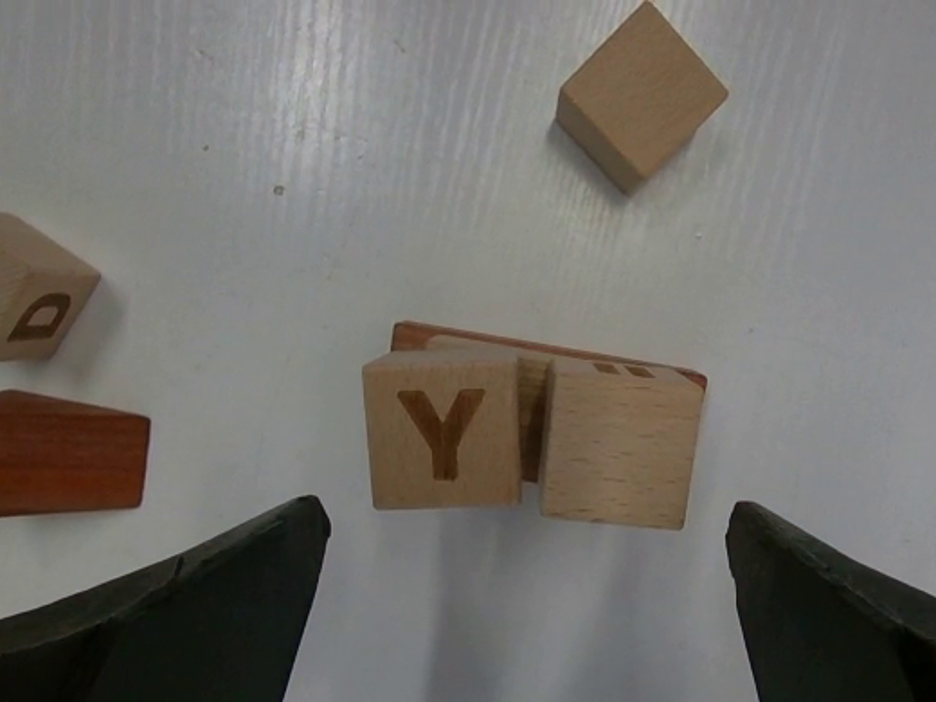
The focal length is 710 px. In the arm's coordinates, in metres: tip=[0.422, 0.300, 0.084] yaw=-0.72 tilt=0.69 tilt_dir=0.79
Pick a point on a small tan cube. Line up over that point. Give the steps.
Small tan cube: pixel (440, 405)
Going straight down, the gripper lands at: (523, 515)
Error right in the picture ≈ -0.016 m
Error up in the picture ≈ 0.024 m
Picture right, in the arm's axes = (cos(yaw), sin(yaw)) = (cos(-0.72), sin(-0.72)) = (0.752, -0.659)
Picture up, in the arm's axes = (-sin(yaw), cos(yaw)) = (0.659, 0.752)
Move = error right × picture right + error up × picture up = -0.016 × (0.752, -0.659) + 0.024 × (0.659, 0.752) = (0.004, 0.029) m
New position = tip + move = (0.422, 0.300) + (0.004, 0.029) = (0.426, 0.329) m
Distance to move = √(0.004² + 0.029²) = 0.029 m
Already lined up (within 0.02 m)? 0.029 ≥ 0.02, so no
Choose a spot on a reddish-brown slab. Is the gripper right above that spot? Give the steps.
Reddish-brown slab: pixel (36, 454)
Going straight down, the gripper lands at: (523, 515)
Error right in the picture ≈ -0.134 m
Error up in the picture ≈ 0.003 m
Picture right, in the arm's axes = (cos(yaw), sin(yaw)) = (cos(-0.72), sin(-0.72)) = (0.752, -0.659)
Picture up, in the arm's axes = (-sin(yaw), cos(yaw)) = (0.659, 0.752)
Move = error right × picture right + error up × picture up = -0.134 × (0.752, -0.659) + 0.003 × (0.659, 0.752) = (-0.099, 0.091) m
New position = tip + move = (0.422, 0.300) + (-0.099, 0.091) = (0.323, 0.391) m
Distance to move = √((-0.099)² + 0.091²) = 0.134 m
Lined up (within 0.02 m)? 0.134 ≥ 0.02, so no
